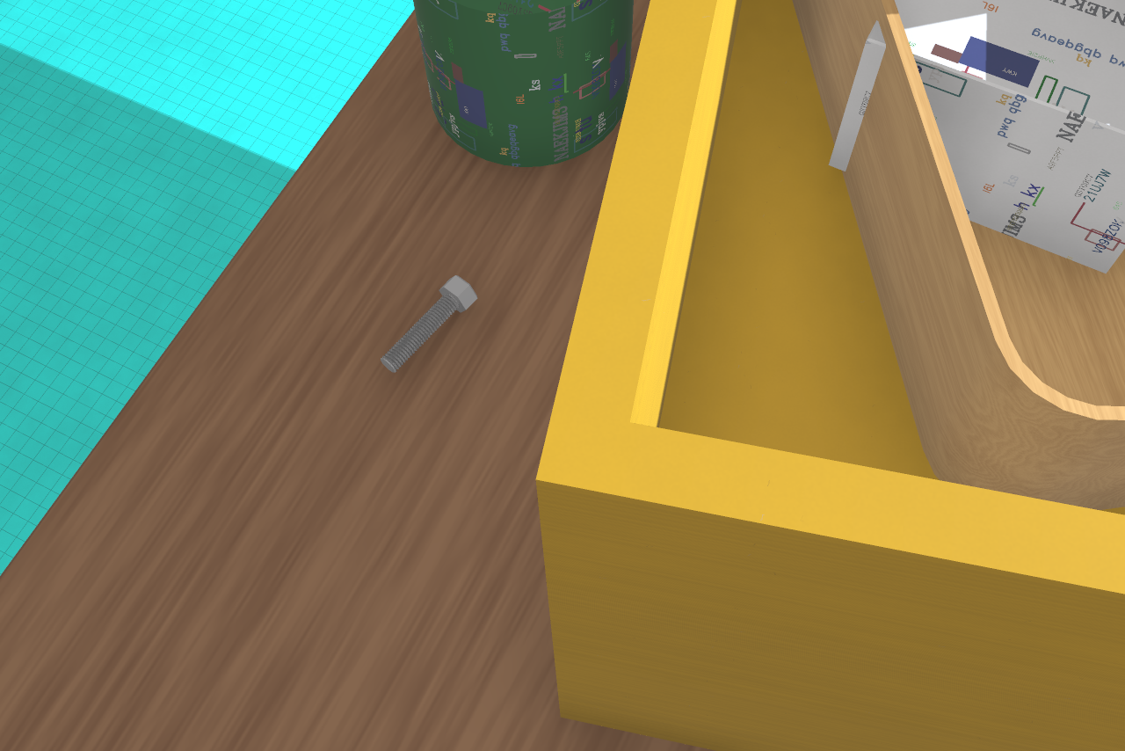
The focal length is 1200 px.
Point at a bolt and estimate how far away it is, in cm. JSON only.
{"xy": [429, 323], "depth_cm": 46.3}
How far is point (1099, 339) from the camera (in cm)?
45.8
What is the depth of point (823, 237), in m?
0.48
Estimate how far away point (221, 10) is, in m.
1.43
